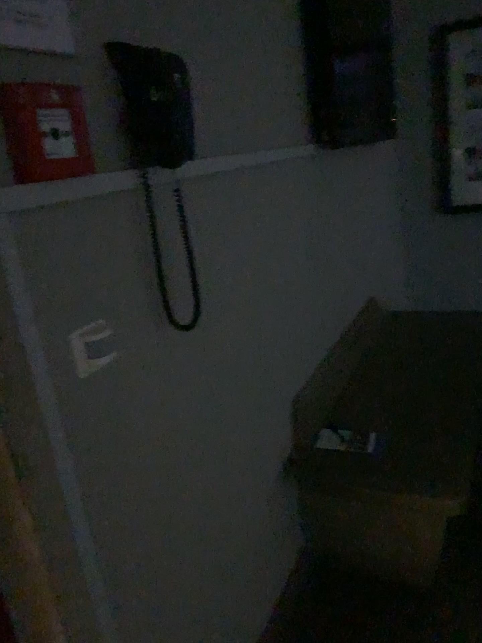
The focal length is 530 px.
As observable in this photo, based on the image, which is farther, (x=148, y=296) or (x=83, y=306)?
(x=148, y=296)

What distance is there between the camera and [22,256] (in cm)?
74

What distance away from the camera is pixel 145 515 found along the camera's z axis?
43.1 inches

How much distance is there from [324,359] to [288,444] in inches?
21.4

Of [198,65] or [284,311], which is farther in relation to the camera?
[284,311]

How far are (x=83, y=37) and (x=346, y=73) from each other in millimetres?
1749

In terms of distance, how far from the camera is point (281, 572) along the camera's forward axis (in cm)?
180

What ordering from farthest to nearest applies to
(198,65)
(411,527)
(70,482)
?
1. (411,527)
2. (198,65)
3. (70,482)

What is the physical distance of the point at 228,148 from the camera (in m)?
1.45

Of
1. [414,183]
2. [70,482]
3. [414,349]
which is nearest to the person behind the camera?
[70,482]

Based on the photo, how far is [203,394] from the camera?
4.37ft

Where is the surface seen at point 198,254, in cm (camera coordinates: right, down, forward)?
(-10, -14, 126)

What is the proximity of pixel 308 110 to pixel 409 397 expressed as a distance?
116 centimetres

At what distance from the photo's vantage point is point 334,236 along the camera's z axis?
2463 mm

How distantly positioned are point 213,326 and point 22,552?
27.5 inches

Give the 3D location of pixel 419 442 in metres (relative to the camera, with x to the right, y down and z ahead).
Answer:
(0.58, 0.41, 1.72)

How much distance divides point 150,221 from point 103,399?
35 cm

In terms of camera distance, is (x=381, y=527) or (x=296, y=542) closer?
(x=381, y=527)

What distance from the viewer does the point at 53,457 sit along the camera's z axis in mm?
795

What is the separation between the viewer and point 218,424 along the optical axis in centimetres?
141

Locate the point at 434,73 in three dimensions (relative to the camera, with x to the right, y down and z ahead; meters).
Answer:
(1.20, -1.49, 3.29)

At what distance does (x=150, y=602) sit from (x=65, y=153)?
90cm

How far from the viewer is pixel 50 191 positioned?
782mm
